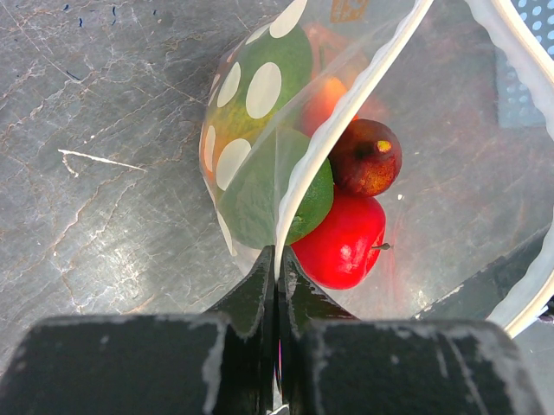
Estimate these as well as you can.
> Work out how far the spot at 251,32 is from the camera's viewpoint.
31.3 cm
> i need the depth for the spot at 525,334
49.4 cm
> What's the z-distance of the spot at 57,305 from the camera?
28.6 cm
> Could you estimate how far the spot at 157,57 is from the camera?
28.9 cm
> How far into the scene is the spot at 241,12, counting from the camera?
30.8 cm
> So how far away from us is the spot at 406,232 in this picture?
40.0 cm
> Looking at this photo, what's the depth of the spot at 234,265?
33.4 cm
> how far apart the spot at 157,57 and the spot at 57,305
23.0 cm
